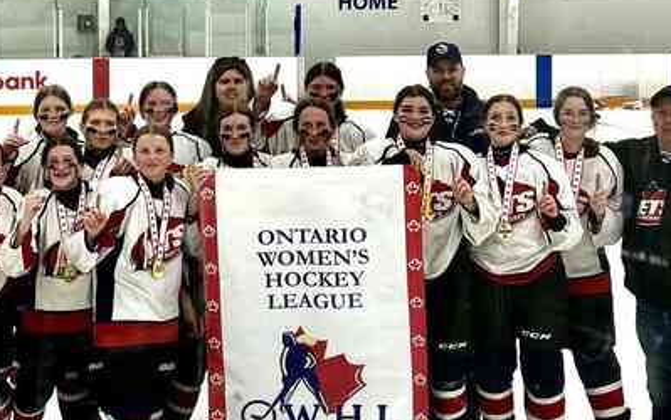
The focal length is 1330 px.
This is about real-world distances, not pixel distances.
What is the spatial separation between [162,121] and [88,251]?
30.4 inches

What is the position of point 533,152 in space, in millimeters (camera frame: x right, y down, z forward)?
(593, -172, 4035)

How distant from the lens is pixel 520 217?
3975 millimetres

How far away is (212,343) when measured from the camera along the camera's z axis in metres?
3.78

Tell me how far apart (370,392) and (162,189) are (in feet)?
2.73

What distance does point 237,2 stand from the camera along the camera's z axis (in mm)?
18291

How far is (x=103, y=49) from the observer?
18.2m

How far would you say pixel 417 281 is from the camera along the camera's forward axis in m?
3.76

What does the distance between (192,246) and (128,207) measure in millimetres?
275

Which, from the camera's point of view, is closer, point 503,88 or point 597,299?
point 597,299

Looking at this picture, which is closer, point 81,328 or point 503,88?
point 81,328

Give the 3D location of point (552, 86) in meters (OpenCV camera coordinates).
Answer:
(2.56, -1.46, 16.03)

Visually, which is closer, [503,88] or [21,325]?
[21,325]

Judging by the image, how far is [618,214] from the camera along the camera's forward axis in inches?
165

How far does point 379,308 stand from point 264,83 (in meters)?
1.32

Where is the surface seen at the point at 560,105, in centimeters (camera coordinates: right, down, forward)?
(70, -33, 420)

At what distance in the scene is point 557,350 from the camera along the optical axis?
13.3 feet

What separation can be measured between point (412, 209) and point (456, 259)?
360 mm

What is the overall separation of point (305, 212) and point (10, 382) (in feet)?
3.83

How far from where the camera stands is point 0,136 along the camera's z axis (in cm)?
1239

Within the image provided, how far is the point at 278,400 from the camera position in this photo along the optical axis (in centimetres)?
374
